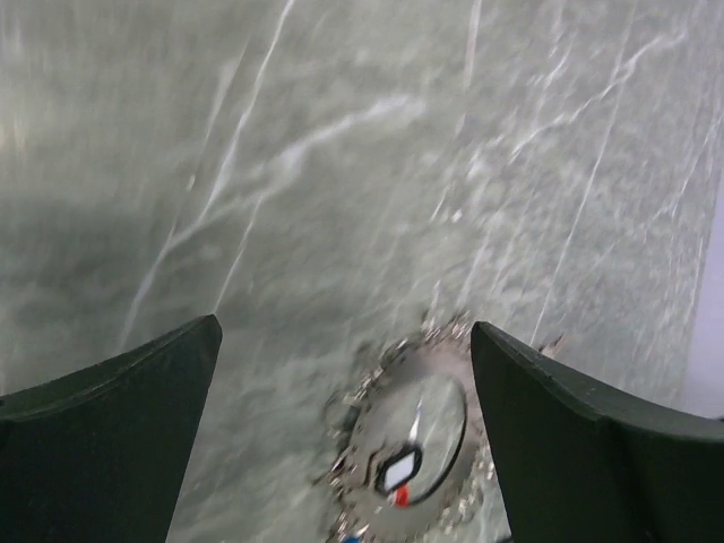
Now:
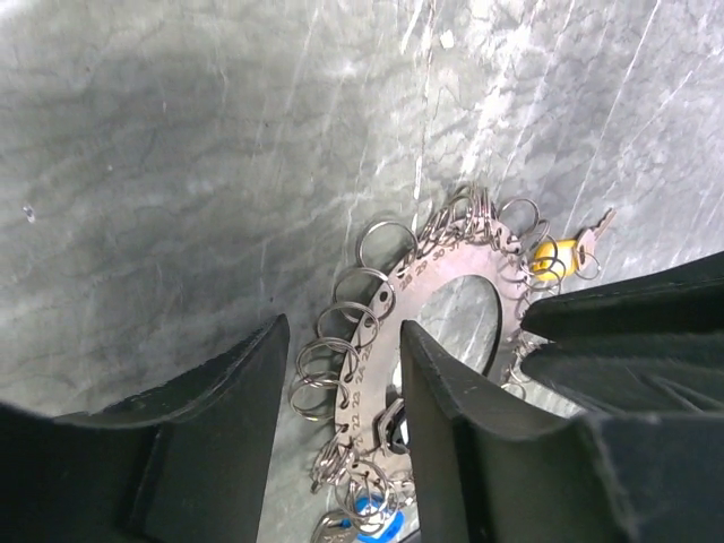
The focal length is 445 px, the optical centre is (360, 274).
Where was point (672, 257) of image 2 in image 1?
[619, 382]
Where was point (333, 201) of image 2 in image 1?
[387, 302]
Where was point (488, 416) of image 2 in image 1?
on the gripper
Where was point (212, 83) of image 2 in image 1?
[339, 230]
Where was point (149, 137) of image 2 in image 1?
[307, 254]
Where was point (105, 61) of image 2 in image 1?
[298, 217]
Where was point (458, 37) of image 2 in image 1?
[463, 214]
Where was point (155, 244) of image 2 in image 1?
[297, 312]
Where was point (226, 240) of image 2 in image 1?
[330, 316]
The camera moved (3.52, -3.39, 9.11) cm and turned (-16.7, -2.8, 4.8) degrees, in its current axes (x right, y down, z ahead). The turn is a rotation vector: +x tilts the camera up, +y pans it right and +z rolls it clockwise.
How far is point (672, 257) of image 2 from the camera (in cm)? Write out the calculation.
Match in image 1: (619, 382)
Lens distortion: small
With the camera's turn undone = (619, 382) rotated by (16.7, 2.8, -4.8) degrees = (646, 229)
Disparity in y = 229 − 257 = -28 px
Pixels from centre = 229 − 274 = -45 px
Depth = (focal length × move down − pixels from centre × move ahead) ÷ disparity = (445 × (-3.39) − (-45) × 9.11) ÷ (-28) = (-1508.55 − (-409.95)) ÷ (-28) = -1098.6 ÷ (-28) = 39.2 cm
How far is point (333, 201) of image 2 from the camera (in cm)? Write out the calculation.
Match in image 1: (387, 302)
Lens distortion: small
With the camera's turn undone = (387, 302) rotated by (16.7, 2.8, -4.8) degrees = (407, 167)
Disparity in x = 407 − 333 = 74 px
Pixels from centre = 407 − 360 = 47 px
Depth = (focal length × move right − pixels from centre × move ahead) ÷ disparity = (445 × 3.52 − 47 × 9.11) ÷ 74 = (1566.4 − 428.17) ÷ 74 = 1138.23 ÷ 74 = 15.4 cm
